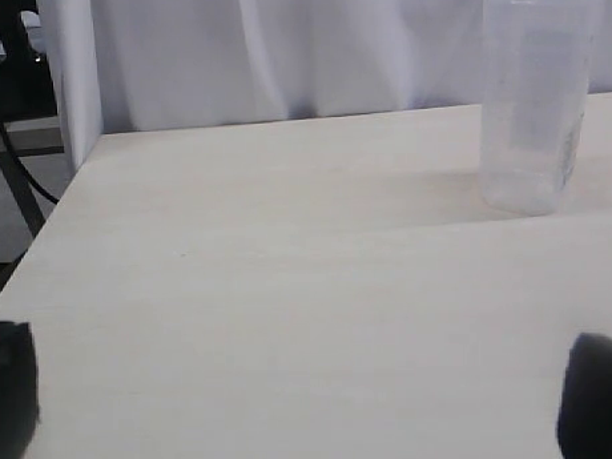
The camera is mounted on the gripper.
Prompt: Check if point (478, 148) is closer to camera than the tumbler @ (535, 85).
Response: No

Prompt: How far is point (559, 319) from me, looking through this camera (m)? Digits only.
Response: 0.392

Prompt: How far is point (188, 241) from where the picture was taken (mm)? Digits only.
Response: 502

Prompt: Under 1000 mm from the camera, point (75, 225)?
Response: Yes

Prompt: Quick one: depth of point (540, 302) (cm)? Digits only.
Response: 40.6

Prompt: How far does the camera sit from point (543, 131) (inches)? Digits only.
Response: 17.9

